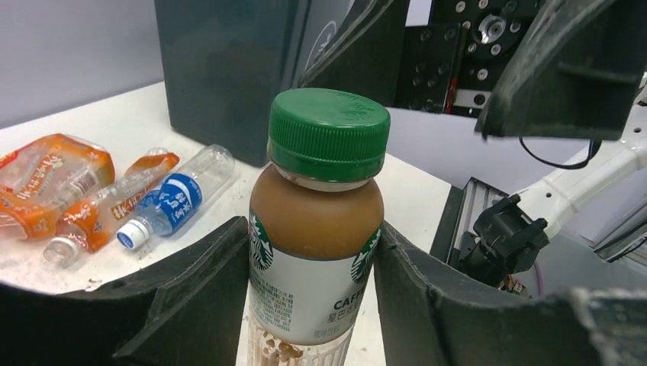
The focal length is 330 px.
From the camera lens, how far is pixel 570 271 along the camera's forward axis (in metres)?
0.61

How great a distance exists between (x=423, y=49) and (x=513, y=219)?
0.35 metres

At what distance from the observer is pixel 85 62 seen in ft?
1.99

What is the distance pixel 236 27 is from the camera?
46.0 cm

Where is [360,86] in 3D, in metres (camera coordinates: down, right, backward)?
(-0.055, 0.021, -0.182)

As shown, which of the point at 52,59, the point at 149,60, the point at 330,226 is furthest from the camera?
the point at 149,60

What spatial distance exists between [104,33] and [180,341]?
0.73m

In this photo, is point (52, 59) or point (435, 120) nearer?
point (52, 59)

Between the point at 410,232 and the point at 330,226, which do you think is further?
the point at 410,232

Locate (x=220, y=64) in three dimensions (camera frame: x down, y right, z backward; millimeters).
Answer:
(-189, -156, -508)

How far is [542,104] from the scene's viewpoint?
104 millimetres

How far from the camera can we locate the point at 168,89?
0.58 metres

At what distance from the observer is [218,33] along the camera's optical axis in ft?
1.56

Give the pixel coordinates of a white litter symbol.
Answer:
(321, 43)

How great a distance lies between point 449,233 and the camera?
61.5cm

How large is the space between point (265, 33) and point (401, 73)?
1.022 ft

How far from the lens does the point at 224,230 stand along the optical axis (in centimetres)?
12.0

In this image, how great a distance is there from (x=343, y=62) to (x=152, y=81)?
74.2cm

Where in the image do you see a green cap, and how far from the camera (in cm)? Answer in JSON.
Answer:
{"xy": [329, 137], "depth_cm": 9.1}
